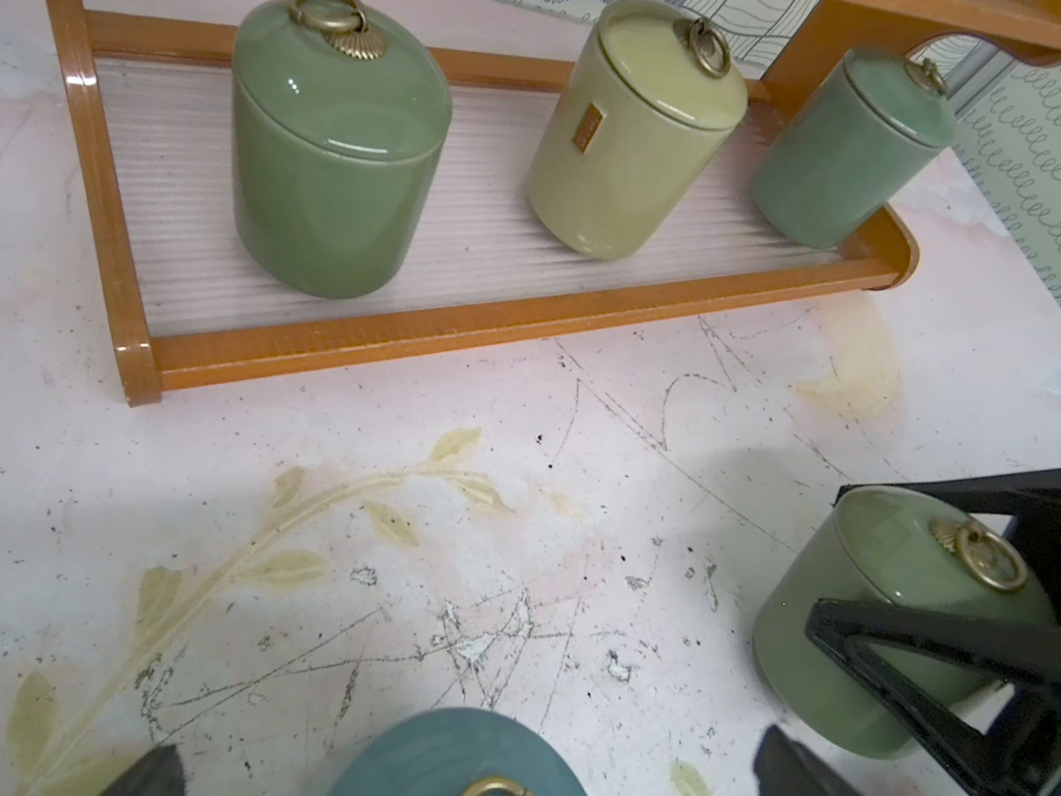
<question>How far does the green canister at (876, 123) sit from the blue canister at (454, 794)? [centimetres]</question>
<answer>Approximately 39.4 centimeters.</answer>
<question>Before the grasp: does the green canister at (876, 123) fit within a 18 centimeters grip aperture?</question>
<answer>yep</answer>
